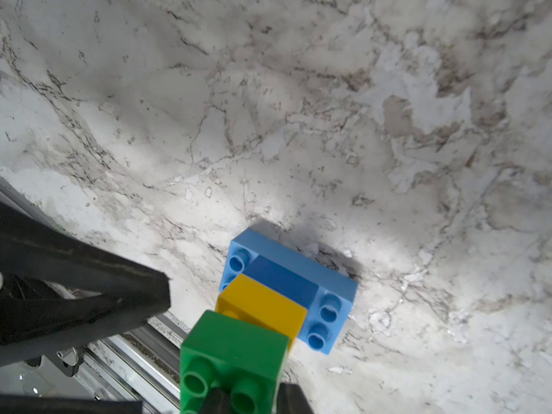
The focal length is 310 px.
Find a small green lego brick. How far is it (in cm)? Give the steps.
Location: (232, 353)
Endpoints: (180, 370), (276, 393)
Apparent size = sqrt((276 - 180)**2 + (393 - 370)**2) = 99 px
Real size ~ 2.8 cm
Distance = focal length * real size / apparent size = 310 * 2.8 / 99 = 8.8 cm
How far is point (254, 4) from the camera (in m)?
0.134
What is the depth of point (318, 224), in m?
0.151
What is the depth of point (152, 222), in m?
0.201
